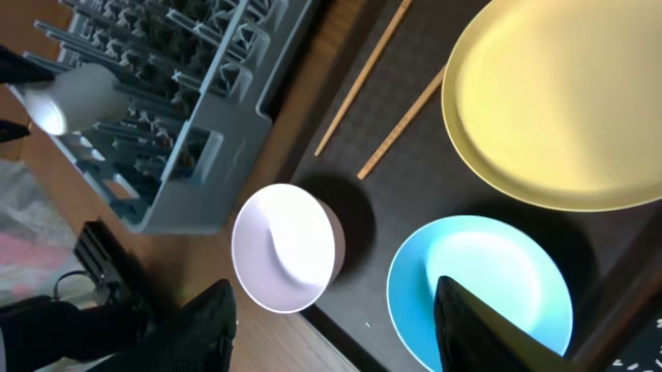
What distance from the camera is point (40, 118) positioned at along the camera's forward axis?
361mm

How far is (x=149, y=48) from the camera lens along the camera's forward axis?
49.4 centimetres

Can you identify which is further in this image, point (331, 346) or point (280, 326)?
point (280, 326)

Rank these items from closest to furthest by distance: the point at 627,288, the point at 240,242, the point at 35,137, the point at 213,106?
1. the point at 627,288
2. the point at 213,106
3. the point at 240,242
4. the point at 35,137

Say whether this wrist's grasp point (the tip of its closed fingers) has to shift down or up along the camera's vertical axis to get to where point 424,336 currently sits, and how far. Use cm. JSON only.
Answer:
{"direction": "down", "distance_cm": 8.5}

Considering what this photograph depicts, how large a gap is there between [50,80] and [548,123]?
0.491m

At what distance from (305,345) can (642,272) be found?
28.5 centimetres

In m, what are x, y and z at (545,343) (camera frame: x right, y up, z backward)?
(0.144, -0.105, -0.220)

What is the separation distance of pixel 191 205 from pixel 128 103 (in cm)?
17.6

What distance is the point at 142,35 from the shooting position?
1.679 feet

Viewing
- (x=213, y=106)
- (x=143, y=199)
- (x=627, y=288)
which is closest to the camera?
(x=627, y=288)

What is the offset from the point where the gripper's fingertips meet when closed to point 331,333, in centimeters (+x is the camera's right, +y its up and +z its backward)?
(0.4, -11.3, -23.7)

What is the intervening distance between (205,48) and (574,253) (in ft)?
1.505

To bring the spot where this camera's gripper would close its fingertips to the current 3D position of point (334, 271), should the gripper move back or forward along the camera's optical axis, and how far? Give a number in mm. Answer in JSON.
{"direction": "forward", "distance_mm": 203}

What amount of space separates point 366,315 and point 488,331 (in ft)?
0.881

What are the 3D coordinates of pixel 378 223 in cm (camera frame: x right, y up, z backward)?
(4.7, -3.7, -31.8)

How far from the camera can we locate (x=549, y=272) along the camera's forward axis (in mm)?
213

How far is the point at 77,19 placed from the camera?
0.588m

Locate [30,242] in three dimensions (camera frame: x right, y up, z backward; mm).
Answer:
(-780, -152, -871)

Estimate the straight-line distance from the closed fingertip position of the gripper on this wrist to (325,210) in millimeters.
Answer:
204

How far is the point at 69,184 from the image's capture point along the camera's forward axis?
1.982ft

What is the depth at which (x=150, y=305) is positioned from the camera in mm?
454

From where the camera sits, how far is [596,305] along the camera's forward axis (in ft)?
0.773

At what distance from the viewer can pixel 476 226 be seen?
9.58 inches

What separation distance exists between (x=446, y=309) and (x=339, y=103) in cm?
29.3

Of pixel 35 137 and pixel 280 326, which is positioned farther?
pixel 35 137

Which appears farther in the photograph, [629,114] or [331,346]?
[331,346]
